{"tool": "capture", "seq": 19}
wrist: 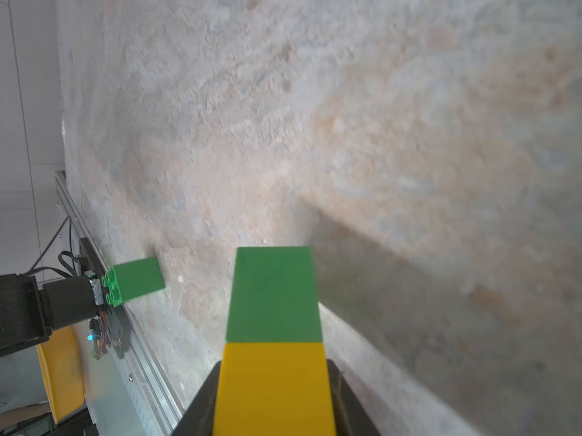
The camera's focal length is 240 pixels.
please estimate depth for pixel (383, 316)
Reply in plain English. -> I'd estimate 103 mm.
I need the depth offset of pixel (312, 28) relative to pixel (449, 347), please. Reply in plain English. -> Looks like 20 mm.
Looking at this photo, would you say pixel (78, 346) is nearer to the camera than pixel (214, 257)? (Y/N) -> N
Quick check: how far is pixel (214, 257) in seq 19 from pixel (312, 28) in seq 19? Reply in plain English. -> Roughly 138 mm in a straight line.
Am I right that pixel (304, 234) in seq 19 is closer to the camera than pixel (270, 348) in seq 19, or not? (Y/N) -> N
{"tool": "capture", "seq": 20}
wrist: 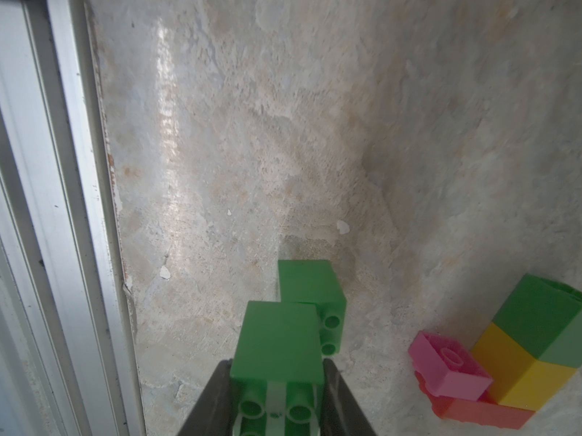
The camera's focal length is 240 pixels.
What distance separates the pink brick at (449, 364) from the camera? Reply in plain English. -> It's about 157 mm away.
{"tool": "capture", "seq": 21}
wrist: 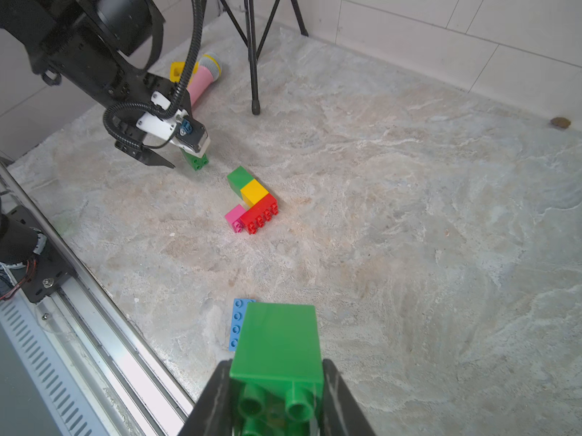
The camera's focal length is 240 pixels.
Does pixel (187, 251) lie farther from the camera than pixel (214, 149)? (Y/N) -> N
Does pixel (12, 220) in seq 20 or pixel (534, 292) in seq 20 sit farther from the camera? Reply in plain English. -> Looks like pixel (534, 292) in seq 20.
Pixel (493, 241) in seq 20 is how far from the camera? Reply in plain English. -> I'd estimate 164 mm.
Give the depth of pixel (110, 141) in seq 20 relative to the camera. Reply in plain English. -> The camera is 120 mm from pixel (110, 141) in seq 20.
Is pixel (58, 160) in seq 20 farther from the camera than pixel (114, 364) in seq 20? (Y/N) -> N
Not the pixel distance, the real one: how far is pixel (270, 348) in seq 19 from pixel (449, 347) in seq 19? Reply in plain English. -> It's about 64 mm.
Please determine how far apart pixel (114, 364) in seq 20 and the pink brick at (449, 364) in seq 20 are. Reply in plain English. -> ~228 mm
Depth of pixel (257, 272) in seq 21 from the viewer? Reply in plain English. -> I'd say 368 mm.
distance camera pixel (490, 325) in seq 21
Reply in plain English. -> Somewhere near 333 mm.
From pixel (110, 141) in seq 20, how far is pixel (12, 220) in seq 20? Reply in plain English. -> I'd say 72 mm.
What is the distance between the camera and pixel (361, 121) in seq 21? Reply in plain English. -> The camera is 515 mm from pixel (361, 121) in seq 21.
